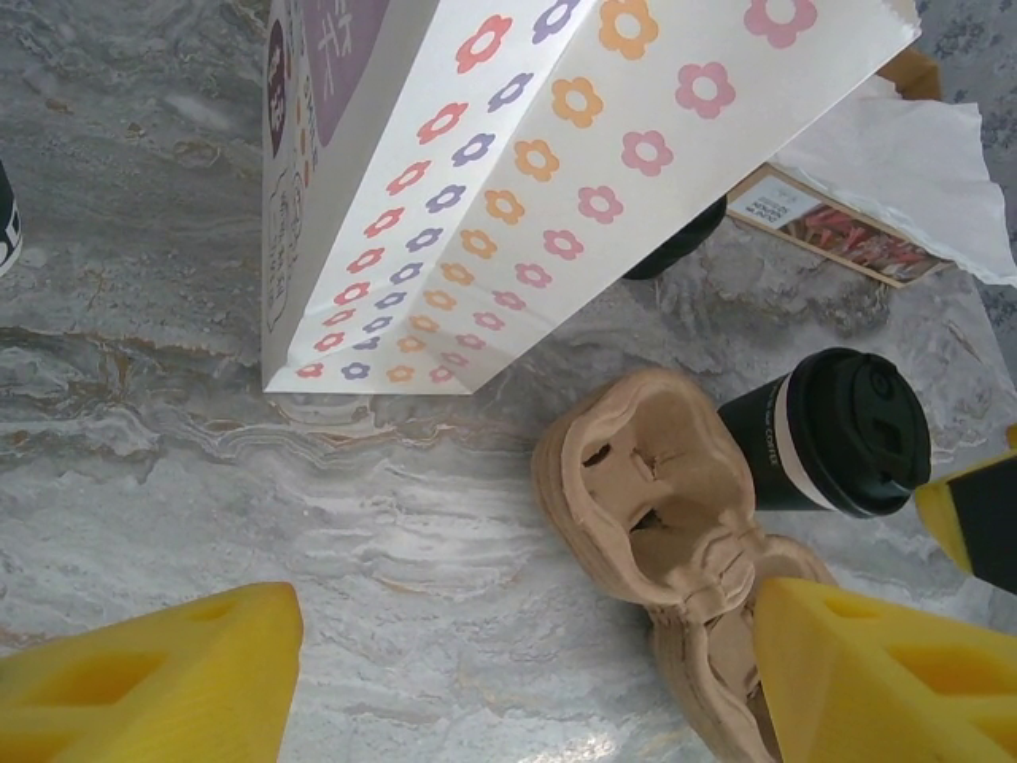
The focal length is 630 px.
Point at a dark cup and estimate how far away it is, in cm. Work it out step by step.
Location: (831, 436)
Endpoints: (753, 475), (919, 406)
Apparent size = √((919 - 753)² + (475 - 406)²) = 180 px
Real size ≈ 9.1 cm
Depth = focal length · real size / apparent size = 630 · 9.1 / 180 = 31.9 cm
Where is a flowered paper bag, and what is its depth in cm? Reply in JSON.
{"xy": [479, 159], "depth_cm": 18.1}
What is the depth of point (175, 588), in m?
0.27
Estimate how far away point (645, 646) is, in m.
0.36
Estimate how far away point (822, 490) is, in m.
0.30
